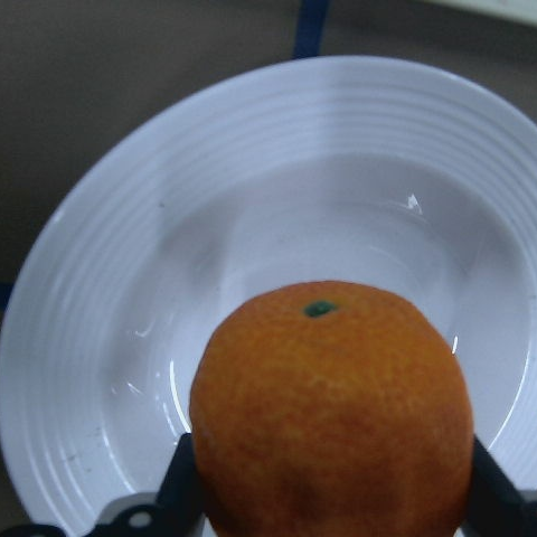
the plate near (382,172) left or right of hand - Right.
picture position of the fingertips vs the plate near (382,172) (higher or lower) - Lower.
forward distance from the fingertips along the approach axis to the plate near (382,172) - 1.8 centimetres.
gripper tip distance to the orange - 5.8 centimetres.
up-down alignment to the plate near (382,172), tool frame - 8.8 centimetres up.
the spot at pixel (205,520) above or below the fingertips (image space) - Below.
